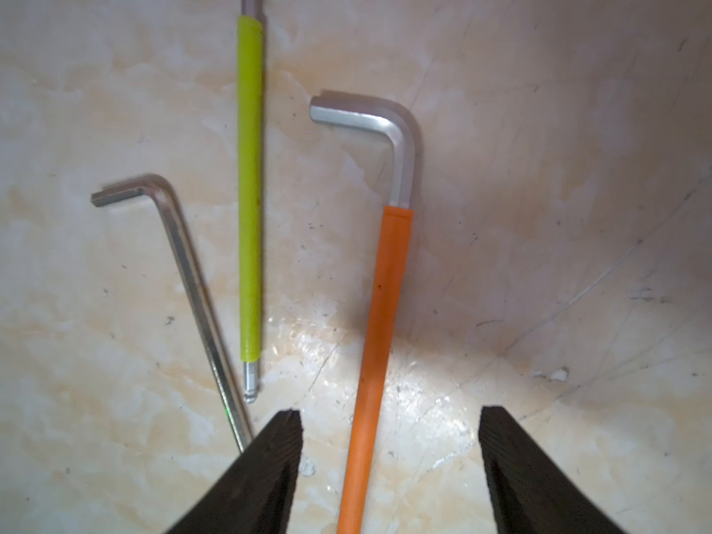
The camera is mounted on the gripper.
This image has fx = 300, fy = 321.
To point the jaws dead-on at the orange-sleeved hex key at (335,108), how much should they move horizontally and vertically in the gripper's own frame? 19 mm left; 87 mm up
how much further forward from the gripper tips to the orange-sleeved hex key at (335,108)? 62 mm
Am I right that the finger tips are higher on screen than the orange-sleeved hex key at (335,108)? no
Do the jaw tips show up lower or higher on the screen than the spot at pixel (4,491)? higher
